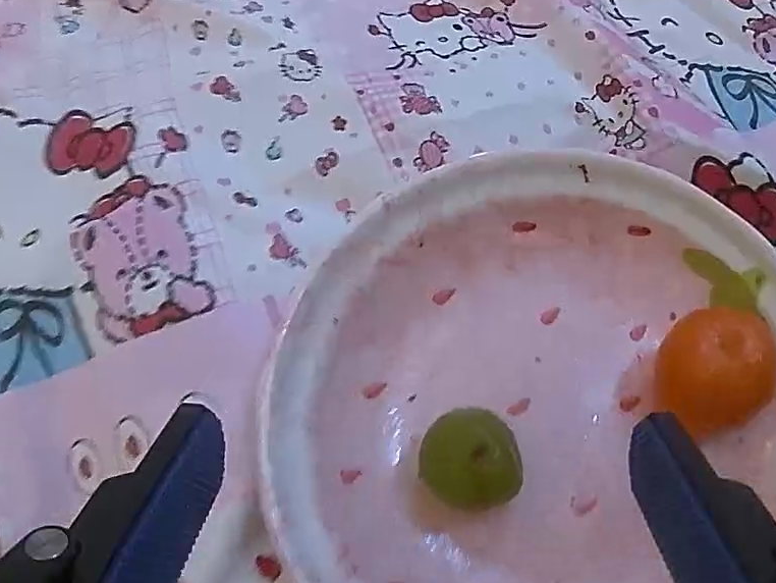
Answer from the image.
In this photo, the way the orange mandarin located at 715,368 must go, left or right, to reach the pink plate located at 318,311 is left.
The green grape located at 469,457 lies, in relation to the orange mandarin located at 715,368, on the left side of it in the image.
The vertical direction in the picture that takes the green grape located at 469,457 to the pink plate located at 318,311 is up.
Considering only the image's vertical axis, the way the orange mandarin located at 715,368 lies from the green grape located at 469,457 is up.
